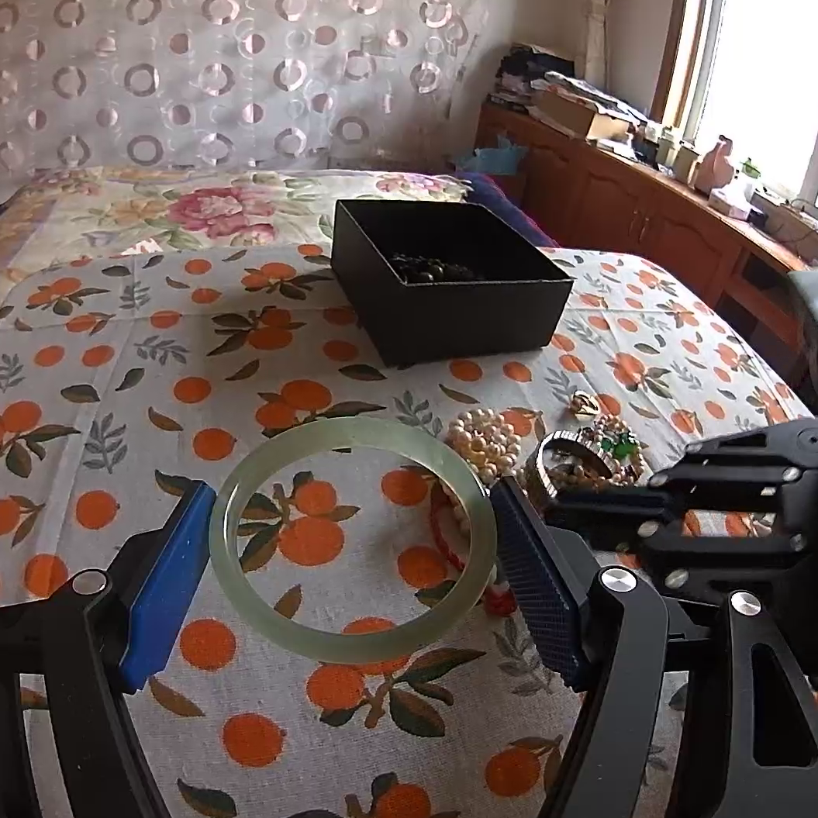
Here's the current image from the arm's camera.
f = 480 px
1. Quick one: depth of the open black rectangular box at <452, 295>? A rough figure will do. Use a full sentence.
In camera coordinates, the open black rectangular box at <452, 295> has a depth of 26 cm.
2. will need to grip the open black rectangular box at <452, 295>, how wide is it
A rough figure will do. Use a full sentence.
The breadth of the open black rectangular box at <452, 295> is about 16 cm.
